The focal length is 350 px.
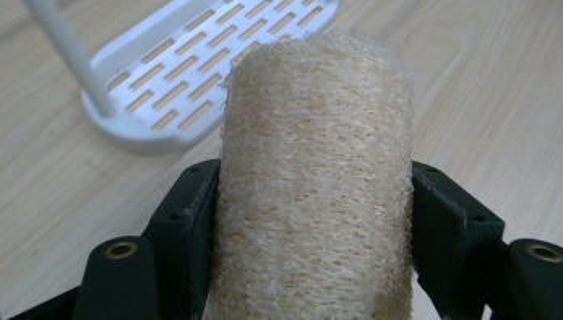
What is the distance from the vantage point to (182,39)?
0.199m

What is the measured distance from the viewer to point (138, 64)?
189 mm

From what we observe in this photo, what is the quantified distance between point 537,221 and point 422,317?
0.078 m

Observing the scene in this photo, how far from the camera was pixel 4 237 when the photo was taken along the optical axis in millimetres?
147

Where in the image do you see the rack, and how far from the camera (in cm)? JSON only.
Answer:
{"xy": [179, 91], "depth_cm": 18.3}

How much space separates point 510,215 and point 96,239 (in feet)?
0.632

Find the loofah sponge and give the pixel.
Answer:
(315,197)

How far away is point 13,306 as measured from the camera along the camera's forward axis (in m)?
0.137

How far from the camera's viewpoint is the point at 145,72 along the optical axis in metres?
0.187

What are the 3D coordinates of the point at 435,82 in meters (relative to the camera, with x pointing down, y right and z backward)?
(-0.045, 0.088, -0.203)

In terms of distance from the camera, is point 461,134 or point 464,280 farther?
point 461,134

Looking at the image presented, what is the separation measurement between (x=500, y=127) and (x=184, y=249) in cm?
19.2

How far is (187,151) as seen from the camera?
171mm

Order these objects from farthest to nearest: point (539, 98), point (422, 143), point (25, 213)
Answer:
1. point (539, 98)
2. point (422, 143)
3. point (25, 213)

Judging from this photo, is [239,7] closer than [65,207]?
No

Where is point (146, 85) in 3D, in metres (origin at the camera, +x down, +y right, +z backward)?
(-0.039, -0.071, -0.184)

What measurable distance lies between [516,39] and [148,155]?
0.232 m

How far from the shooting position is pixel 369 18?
22.1 centimetres

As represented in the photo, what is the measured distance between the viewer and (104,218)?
154mm
